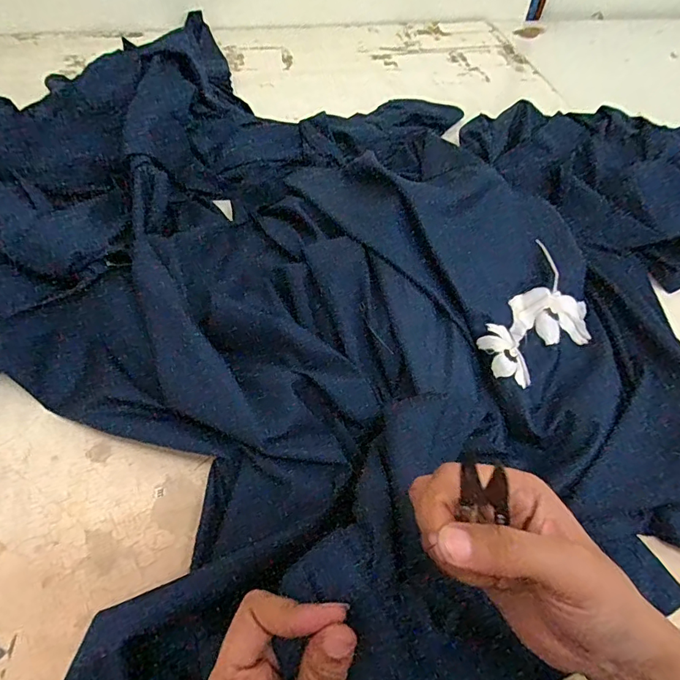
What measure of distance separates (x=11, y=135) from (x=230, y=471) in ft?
1.541

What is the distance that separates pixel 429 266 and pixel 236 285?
19.3cm

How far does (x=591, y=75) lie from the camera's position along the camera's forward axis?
1.029 metres

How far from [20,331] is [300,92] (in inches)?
25.13

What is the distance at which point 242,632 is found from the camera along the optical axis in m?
0.215

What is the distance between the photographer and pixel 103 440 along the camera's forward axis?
431mm

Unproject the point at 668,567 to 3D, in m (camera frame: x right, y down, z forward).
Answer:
(0.271, 0.188, 0.387)

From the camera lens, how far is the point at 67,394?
429mm

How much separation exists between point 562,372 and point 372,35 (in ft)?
2.810

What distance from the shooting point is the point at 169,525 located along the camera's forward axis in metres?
0.393

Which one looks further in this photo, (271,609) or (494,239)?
(494,239)

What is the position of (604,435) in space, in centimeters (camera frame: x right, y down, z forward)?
(23.2, 8.4, 41.1)

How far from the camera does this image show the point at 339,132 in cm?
70.1

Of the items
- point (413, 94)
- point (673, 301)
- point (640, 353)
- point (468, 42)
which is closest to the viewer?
point (640, 353)

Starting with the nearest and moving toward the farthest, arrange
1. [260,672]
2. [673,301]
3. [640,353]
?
[260,672] < [640,353] < [673,301]

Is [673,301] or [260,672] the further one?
[673,301]

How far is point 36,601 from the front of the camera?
13.90 inches

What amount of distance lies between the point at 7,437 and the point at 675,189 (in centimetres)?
83.4

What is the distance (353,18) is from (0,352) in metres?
0.956

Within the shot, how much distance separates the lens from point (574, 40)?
1014mm

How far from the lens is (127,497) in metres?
0.405

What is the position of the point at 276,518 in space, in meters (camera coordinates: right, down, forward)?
(-0.050, 0.140, 0.369)

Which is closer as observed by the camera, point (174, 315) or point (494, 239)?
point (174, 315)
